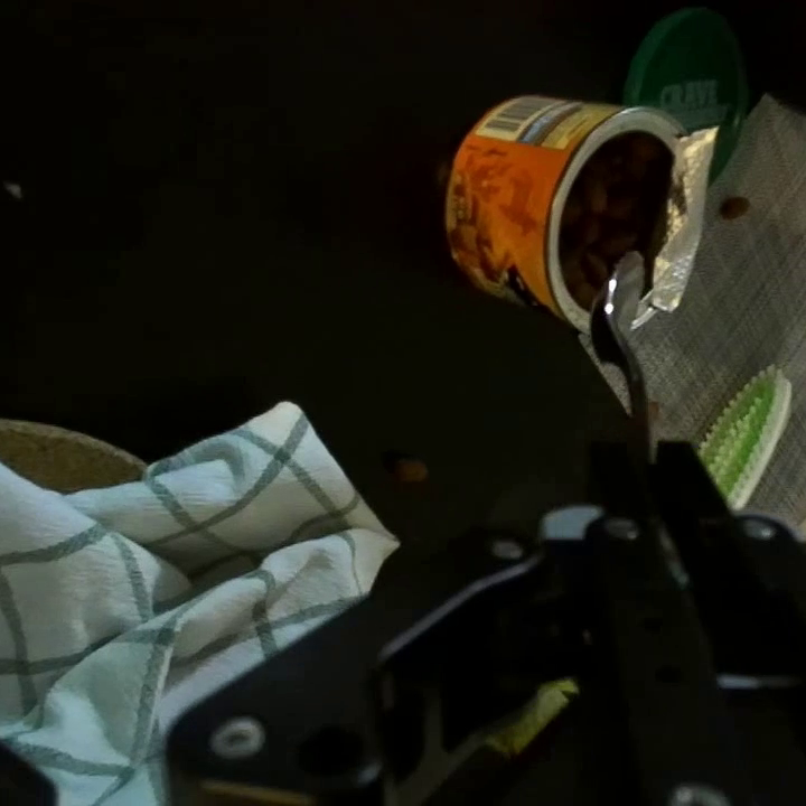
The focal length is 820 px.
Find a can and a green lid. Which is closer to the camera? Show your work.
Can: pixel (525, 152), depth ≈ 29.5 cm
Green lid: pixel (685, 71), depth ≈ 38.2 cm
Comparison: 29.5 < 38.2
Answer: can
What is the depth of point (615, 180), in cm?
31.9
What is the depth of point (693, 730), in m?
0.077
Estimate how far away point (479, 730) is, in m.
0.116
